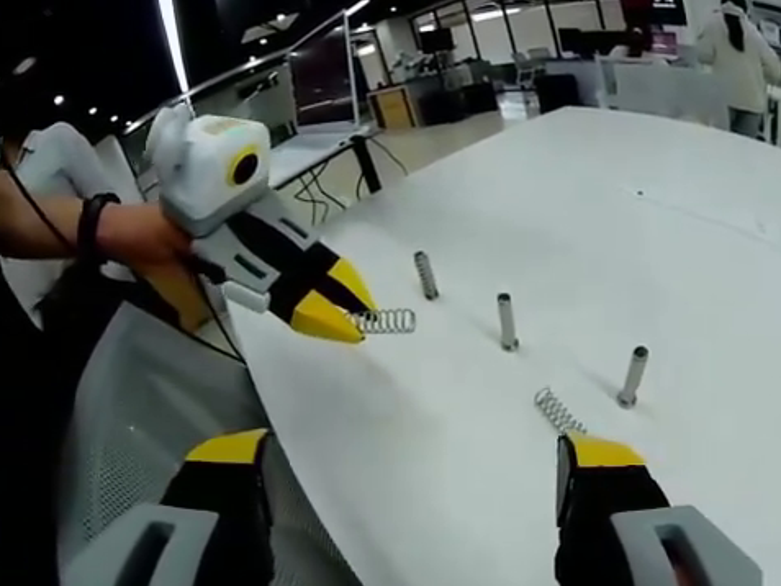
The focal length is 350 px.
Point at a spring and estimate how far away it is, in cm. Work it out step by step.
Pixel: (382, 321)
Endpoints: (352, 321), (415, 321)
Apparent size = 415 - 352 = 63 px
Real size: about 4.2 cm
Depth = focal length * real size / apparent size = 350 * 4.2 / 63 = 23.3 cm
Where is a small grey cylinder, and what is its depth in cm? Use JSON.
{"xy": [629, 395], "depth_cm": 21.0}
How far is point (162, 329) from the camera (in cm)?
30.0
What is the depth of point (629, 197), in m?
0.442
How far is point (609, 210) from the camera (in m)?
0.429
